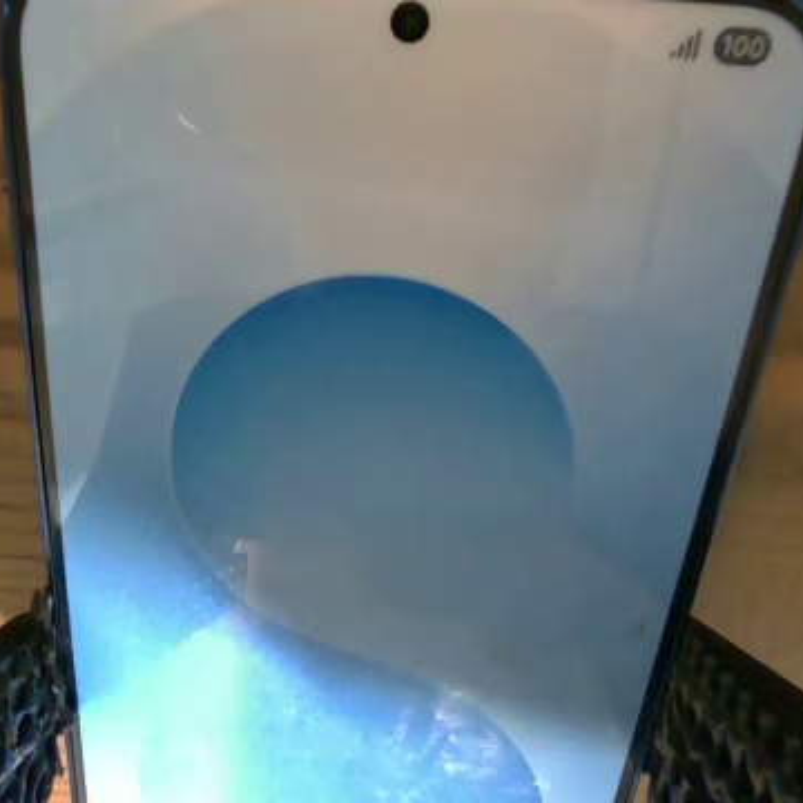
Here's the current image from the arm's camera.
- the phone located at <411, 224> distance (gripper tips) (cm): 5.7
